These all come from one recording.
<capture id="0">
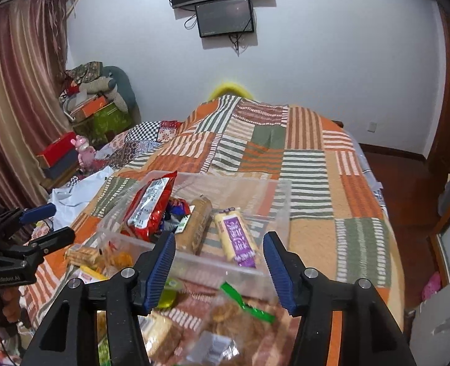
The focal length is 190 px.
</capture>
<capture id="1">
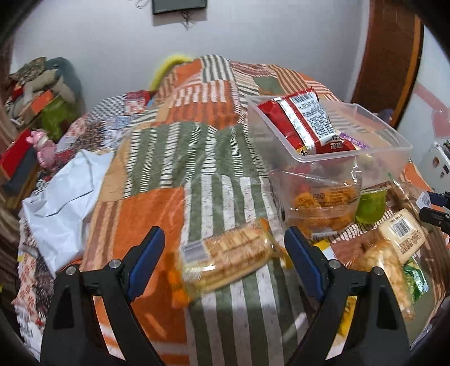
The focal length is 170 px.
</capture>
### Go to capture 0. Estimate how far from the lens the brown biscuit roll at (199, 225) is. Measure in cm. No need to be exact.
28 cm.

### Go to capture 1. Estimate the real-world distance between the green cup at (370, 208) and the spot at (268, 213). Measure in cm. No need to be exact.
12 cm.

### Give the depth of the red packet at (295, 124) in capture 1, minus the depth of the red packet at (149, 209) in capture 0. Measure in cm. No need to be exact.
-8 cm.

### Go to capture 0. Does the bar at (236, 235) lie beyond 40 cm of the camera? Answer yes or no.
No.

